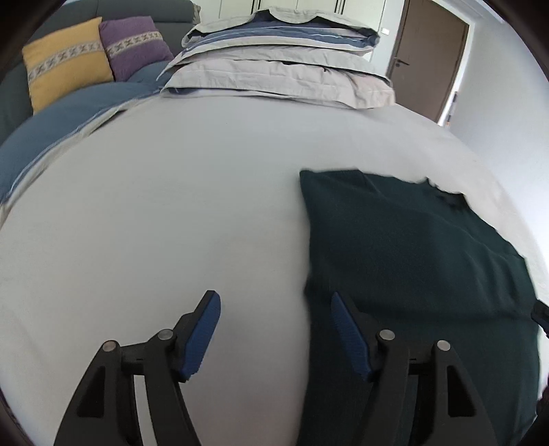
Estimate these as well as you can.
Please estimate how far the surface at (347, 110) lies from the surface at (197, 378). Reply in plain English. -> They're about 0.652 meters apart.
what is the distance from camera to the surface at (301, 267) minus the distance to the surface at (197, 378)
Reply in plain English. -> About 0.063 meters further away.
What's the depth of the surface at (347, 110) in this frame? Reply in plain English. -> Estimated at 0.497 meters.
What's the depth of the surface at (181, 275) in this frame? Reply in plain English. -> About 0.148 meters from the camera.
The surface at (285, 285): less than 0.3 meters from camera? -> yep
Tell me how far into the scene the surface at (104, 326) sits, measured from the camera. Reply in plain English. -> It's roughly 0.108 meters from the lens.
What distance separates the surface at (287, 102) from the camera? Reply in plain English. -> It's 0.467 meters away.
